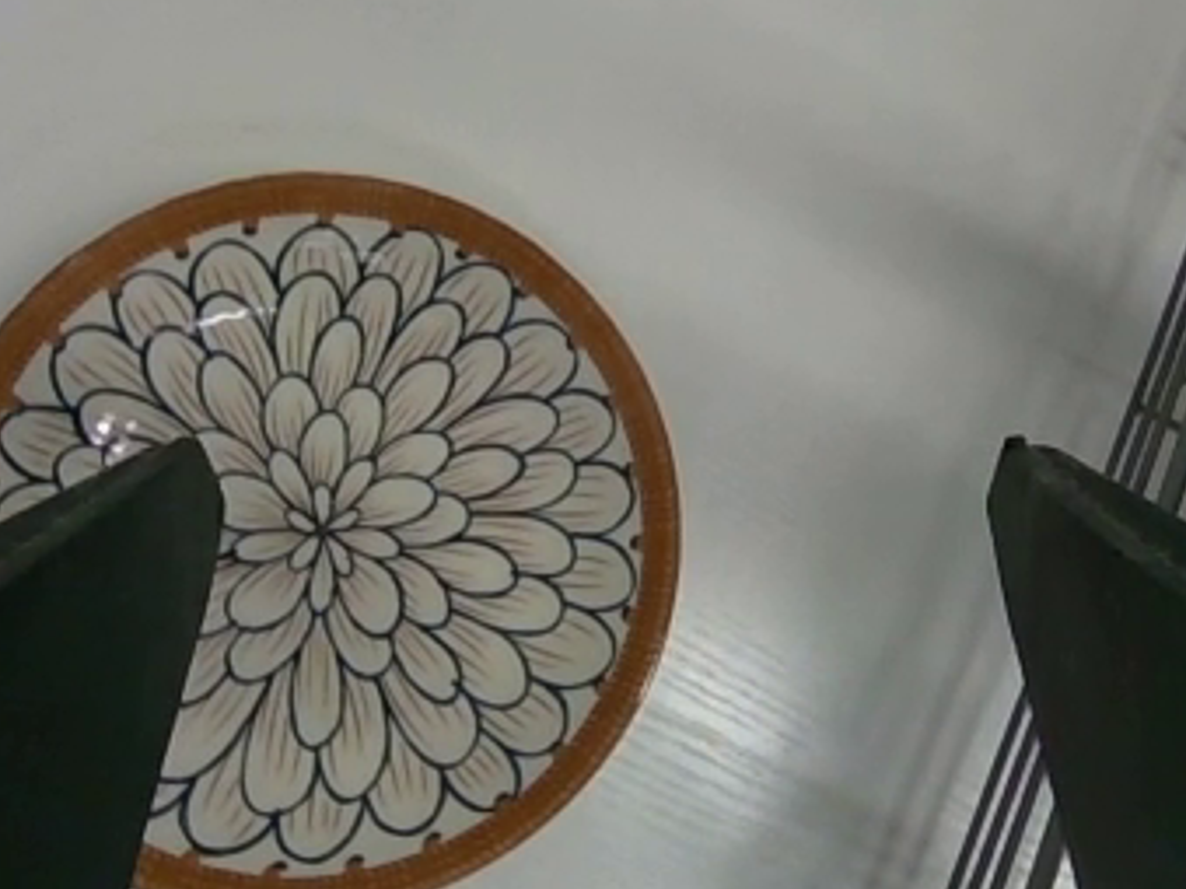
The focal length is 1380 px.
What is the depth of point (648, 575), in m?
0.398
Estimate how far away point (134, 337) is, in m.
0.398
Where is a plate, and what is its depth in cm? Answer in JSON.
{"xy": [428, 428], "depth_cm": 41.7}
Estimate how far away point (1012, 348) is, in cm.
46.3
